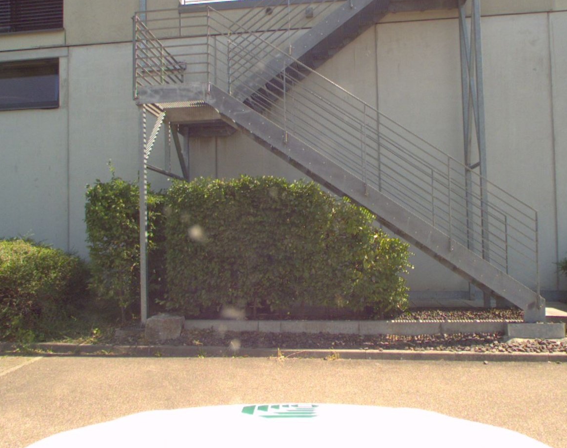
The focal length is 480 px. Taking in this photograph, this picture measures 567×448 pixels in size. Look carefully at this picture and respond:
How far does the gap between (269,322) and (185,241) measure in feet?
5.05

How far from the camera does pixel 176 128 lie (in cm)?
800

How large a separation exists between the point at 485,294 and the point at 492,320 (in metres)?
1.23

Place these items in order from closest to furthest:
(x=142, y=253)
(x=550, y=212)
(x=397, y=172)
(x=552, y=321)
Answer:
(x=552, y=321)
(x=142, y=253)
(x=397, y=172)
(x=550, y=212)

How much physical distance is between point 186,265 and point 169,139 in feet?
7.53

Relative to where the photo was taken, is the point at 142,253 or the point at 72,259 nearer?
the point at 142,253

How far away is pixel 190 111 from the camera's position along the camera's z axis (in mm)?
7476

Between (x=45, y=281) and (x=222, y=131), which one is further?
(x=222, y=131)

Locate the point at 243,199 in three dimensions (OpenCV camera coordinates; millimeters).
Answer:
(-521, -310, 6174)

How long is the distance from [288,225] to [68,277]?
3.66 meters

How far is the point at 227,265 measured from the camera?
6.30m

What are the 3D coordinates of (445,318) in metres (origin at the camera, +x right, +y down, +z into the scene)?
(2.08, 1.20, 6.17)

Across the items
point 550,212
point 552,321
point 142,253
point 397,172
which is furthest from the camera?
point 550,212

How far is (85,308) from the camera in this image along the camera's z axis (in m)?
7.51

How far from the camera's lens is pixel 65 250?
893 cm

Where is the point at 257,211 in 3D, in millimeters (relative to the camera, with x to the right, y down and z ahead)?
(-338, -162, 6196)

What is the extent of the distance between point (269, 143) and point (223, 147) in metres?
2.59

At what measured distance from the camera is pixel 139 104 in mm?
6496

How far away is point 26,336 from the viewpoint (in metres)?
6.22

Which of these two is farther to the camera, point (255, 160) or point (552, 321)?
point (255, 160)

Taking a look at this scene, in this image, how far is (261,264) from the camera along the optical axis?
624 cm

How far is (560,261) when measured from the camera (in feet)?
26.0

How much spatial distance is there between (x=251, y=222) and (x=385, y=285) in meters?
1.90
